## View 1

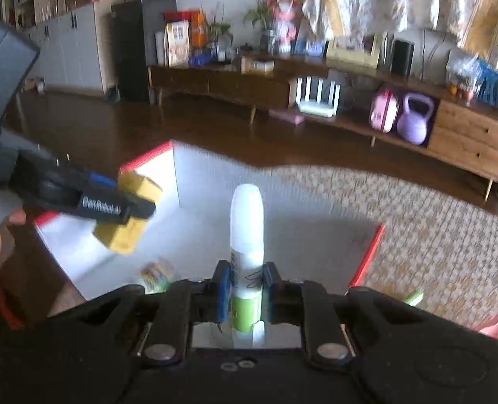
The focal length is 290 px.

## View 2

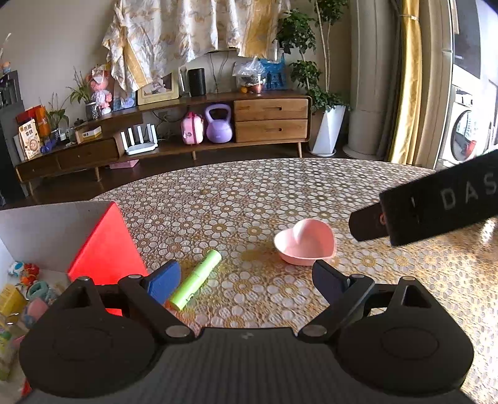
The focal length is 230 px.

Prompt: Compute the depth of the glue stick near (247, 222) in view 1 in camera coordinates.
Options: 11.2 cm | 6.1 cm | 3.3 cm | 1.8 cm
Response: 11.2 cm

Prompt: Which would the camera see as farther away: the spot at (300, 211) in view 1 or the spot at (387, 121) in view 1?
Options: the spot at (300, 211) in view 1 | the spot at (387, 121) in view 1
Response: the spot at (387, 121) in view 1

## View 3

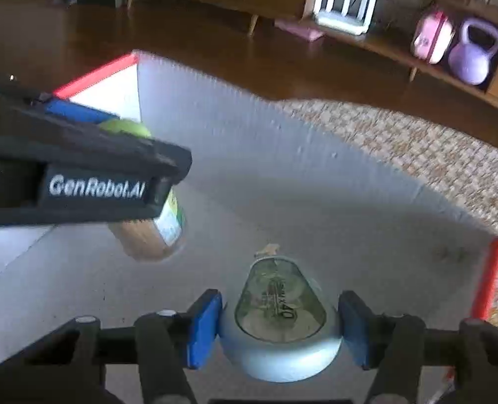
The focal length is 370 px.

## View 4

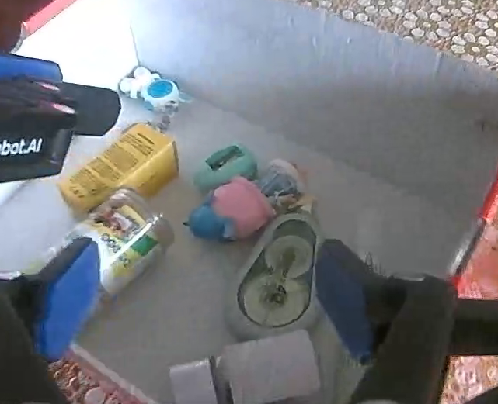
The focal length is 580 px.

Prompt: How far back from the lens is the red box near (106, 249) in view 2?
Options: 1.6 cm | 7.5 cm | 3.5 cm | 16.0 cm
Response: 16.0 cm

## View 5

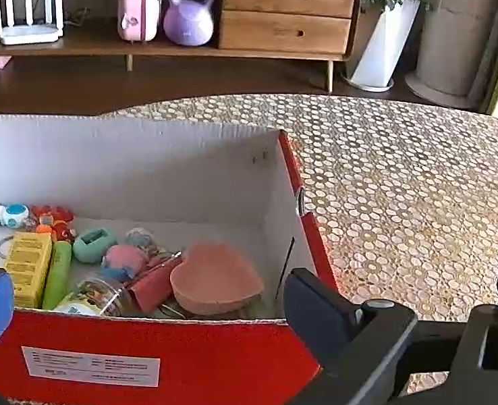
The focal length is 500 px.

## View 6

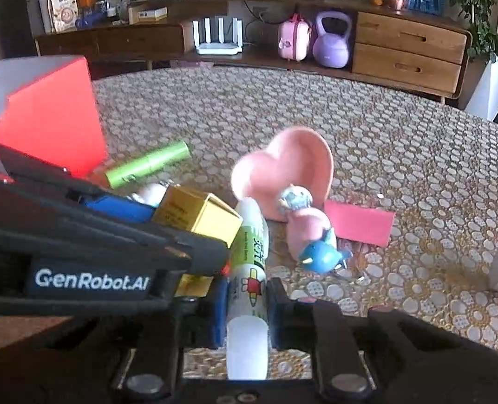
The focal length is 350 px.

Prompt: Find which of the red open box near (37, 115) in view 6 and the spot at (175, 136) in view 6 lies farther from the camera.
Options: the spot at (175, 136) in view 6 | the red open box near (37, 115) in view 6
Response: the spot at (175, 136) in view 6

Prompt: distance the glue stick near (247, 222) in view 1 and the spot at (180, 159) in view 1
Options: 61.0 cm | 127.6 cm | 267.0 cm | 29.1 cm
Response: 29.1 cm

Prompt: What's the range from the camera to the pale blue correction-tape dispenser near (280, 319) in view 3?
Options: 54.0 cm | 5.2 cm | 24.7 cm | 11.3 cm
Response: 11.3 cm

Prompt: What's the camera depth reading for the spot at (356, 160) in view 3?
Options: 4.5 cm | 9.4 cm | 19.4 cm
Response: 19.4 cm

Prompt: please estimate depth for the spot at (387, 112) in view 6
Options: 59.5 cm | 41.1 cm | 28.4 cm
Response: 41.1 cm

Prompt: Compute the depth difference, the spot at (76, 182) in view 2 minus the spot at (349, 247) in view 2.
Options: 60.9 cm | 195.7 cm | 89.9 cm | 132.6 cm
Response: 132.6 cm

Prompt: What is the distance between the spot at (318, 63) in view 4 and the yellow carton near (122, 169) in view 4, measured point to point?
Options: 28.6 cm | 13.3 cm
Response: 13.3 cm

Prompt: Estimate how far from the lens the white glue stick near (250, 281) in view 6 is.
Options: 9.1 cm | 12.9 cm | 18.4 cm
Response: 12.9 cm

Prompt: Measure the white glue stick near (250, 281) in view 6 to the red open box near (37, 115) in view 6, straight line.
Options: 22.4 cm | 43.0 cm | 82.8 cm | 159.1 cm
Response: 22.4 cm

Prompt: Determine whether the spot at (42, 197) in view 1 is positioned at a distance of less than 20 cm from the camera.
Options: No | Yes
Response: Yes

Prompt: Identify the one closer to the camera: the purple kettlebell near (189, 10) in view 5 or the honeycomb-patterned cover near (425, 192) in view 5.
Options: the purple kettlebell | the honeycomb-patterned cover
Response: the honeycomb-patterned cover

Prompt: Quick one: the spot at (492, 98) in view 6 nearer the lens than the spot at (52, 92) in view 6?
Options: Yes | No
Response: No

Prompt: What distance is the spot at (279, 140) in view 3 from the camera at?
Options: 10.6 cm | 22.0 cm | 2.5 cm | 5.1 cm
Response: 22.0 cm

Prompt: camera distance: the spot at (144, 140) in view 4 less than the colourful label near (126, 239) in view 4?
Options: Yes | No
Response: No

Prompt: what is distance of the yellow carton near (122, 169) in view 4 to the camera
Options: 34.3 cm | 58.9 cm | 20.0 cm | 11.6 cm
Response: 34.3 cm

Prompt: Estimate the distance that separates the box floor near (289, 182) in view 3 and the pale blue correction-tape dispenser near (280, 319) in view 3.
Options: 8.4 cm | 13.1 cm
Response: 13.1 cm

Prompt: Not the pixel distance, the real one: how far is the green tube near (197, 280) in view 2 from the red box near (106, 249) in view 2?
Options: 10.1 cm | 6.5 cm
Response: 10.1 cm

